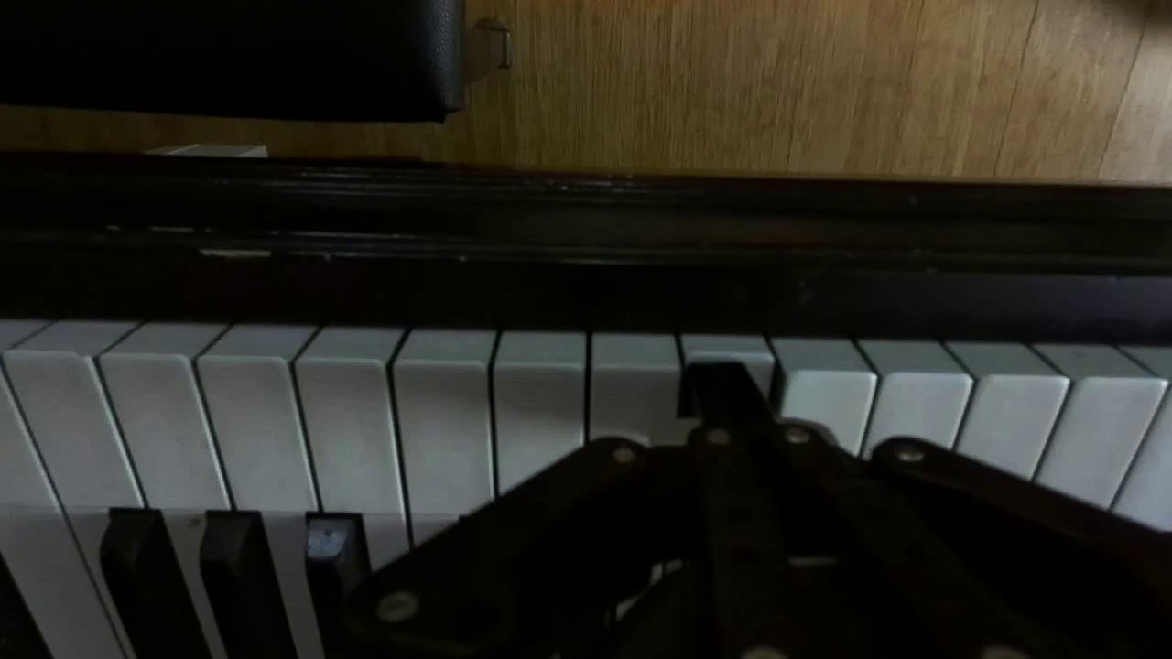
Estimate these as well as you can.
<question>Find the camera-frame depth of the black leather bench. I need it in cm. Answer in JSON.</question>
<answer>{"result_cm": 37.9}</answer>
